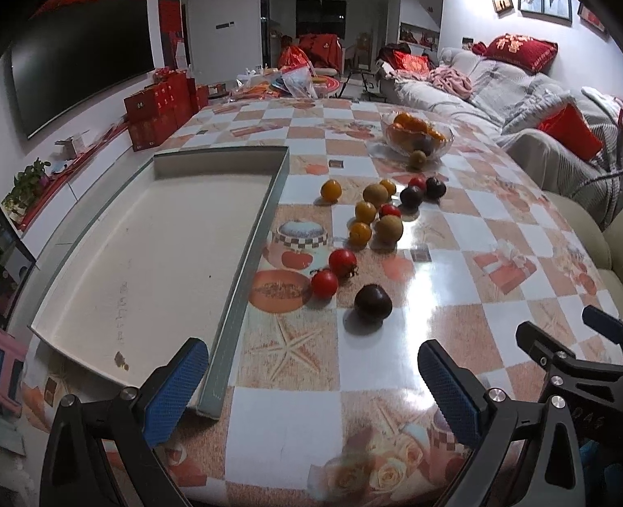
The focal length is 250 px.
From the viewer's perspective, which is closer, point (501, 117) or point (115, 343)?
point (115, 343)

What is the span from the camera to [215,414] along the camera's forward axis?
118 millimetres

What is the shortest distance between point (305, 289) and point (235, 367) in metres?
0.08

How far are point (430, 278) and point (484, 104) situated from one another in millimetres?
1972

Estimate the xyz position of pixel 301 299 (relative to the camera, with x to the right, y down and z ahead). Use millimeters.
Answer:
(-8, 34, 188)

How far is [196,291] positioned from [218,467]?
13.0cm

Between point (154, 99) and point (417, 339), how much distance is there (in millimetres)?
2410

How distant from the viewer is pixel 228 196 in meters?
0.27

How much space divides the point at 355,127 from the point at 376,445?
0.49m

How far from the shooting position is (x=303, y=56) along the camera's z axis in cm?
150.4

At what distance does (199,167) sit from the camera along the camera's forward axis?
0.30m

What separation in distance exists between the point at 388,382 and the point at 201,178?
31.5 cm

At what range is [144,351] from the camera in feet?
0.47

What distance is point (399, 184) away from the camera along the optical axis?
30.1cm

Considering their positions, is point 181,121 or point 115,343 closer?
point 115,343

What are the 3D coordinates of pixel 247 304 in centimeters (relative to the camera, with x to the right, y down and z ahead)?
(-4.9, 3.8, 18.3)

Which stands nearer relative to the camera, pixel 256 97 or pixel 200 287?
pixel 200 287

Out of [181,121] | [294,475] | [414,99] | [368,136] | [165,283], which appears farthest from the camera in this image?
[181,121]

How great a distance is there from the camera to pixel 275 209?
253mm

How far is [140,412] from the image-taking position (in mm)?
52

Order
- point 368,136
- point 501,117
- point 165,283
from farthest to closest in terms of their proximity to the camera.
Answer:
point 501,117
point 368,136
point 165,283

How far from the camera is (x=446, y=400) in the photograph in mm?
73

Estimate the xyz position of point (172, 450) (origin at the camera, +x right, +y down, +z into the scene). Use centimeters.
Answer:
(-8.5, 11.8, 10.0)
